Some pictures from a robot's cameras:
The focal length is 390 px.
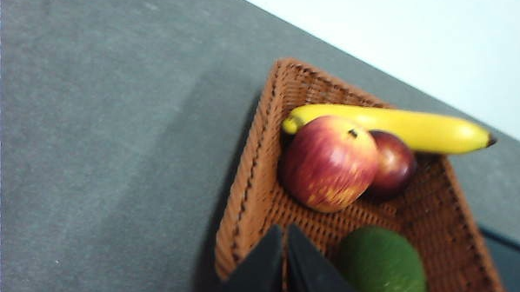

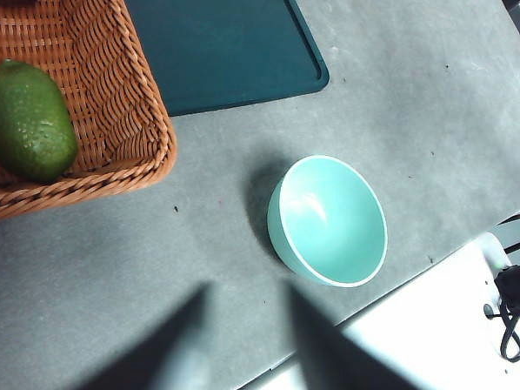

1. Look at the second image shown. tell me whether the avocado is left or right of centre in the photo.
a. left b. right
a
